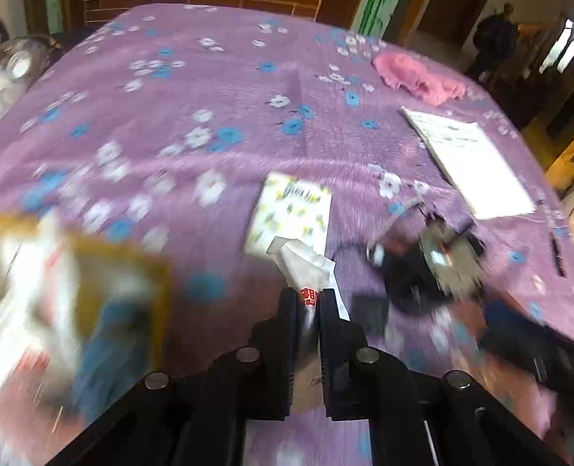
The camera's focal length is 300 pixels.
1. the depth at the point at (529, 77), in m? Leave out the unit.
2.090
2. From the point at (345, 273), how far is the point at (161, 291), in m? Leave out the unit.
0.131
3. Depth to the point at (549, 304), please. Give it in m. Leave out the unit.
0.249
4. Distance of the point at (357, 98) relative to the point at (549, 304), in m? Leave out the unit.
0.369
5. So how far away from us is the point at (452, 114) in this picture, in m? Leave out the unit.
0.416
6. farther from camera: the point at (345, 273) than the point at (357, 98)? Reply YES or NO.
NO
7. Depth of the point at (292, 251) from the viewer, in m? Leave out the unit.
0.128
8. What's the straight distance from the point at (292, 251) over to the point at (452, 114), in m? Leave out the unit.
0.449
